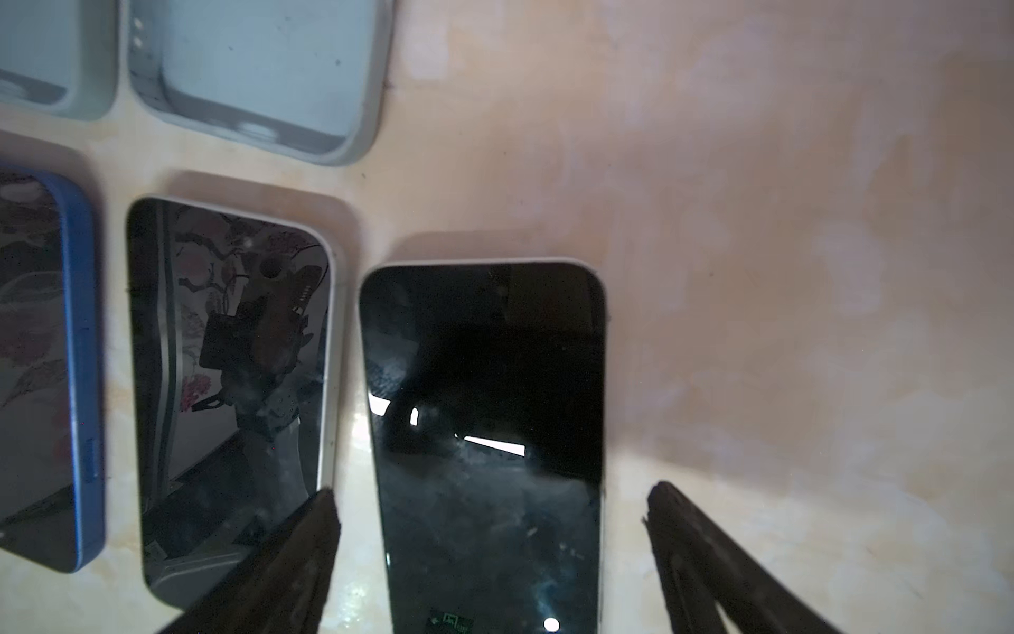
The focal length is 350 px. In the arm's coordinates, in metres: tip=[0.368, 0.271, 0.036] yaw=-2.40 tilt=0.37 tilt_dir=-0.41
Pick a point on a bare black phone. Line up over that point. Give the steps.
Bare black phone: at (482, 384)
Going straight down, the gripper lands at: (495, 472)
Error right in the picture ≈ -0.003 m
Error up in the picture ≈ 0.027 m
Picture right, in the arm's axes = (cos(yaw), sin(yaw)) = (cos(-2.40), sin(-2.40)) = (-0.737, -0.675)
Picture up, in the arm's axes = (-sin(yaw), cos(yaw)) = (0.675, -0.737)
Move = error right * picture right + error up * picture up = -0.003 * (-0.737, -0.675) + 0.027 * (0.675, -0.737) = (0.020, -0.018) m
Goal = tip + move = (0.368, 0.271) + (0.020, -0.018) = (0.388, 0.253) m
Distance to move = sqrt(0.020^2 + (-0.018)^2) = 0.027 m
Lined up before moving (within 0.02 m)? 0.027 >= 0.02, so no
